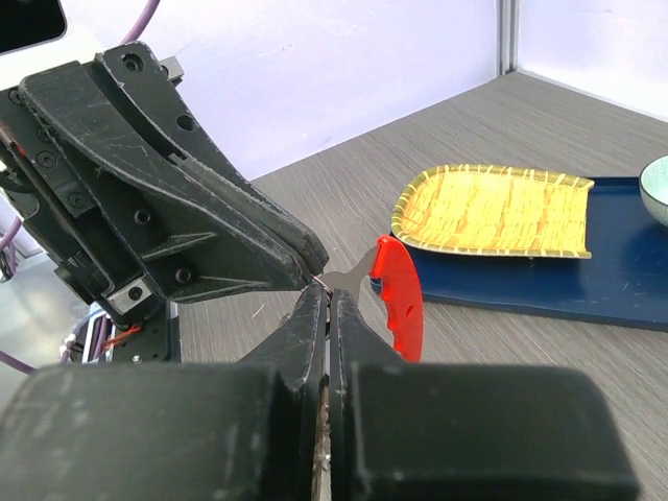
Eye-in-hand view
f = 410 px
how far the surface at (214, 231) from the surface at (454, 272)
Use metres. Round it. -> 0.35 metres
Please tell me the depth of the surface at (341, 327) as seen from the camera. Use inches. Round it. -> 4 inches
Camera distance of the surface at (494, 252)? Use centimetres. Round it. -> 41 centimetres
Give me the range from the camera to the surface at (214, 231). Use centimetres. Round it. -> 15 centimetres
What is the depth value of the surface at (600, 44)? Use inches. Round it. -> 25 inches
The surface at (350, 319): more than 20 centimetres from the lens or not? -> Nope
